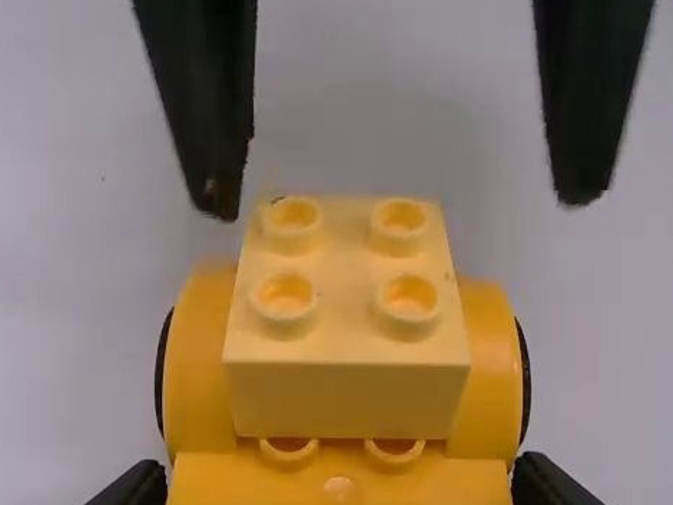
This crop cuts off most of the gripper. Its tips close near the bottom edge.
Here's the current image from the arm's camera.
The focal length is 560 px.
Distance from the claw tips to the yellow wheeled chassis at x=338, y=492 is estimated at 0.018 meters.
